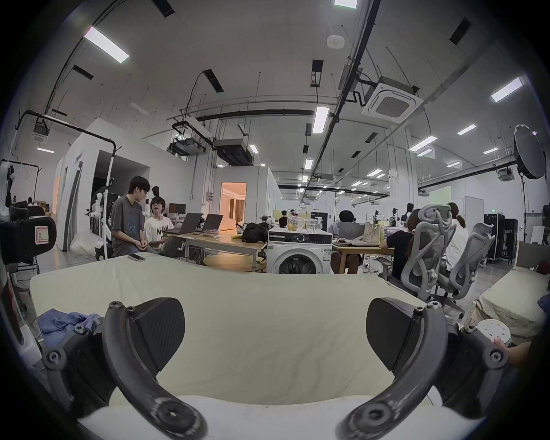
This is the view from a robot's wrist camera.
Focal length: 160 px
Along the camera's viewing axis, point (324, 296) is 71.6 cm out.
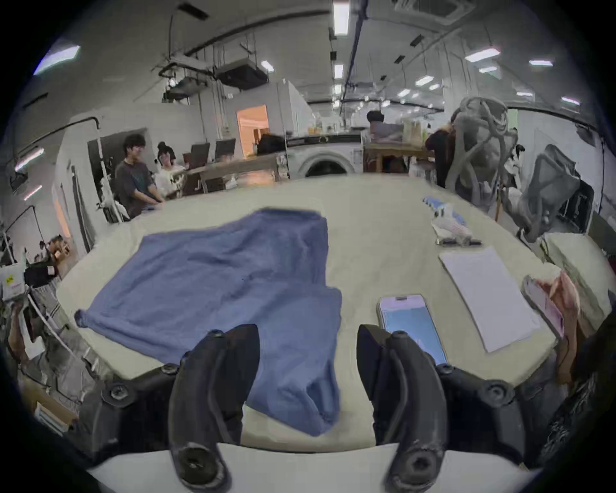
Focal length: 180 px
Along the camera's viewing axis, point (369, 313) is 25.6 cm out.
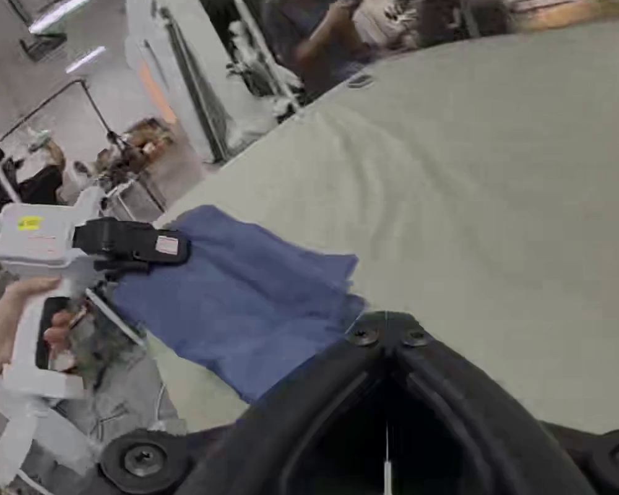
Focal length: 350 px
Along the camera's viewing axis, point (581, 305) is 19.0 cm out.
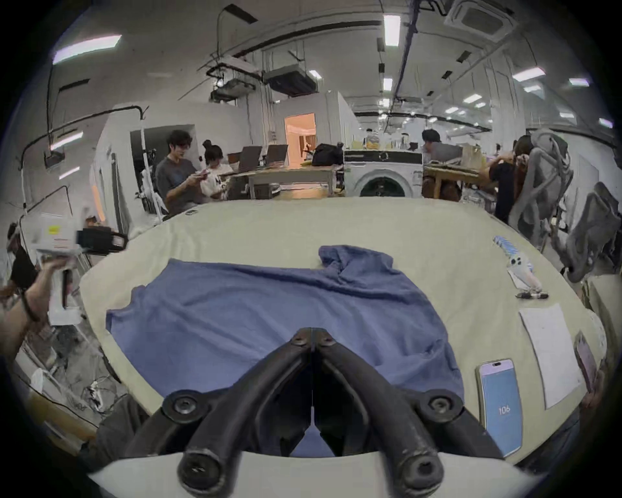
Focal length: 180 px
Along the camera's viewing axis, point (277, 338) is 23.4 cm out.
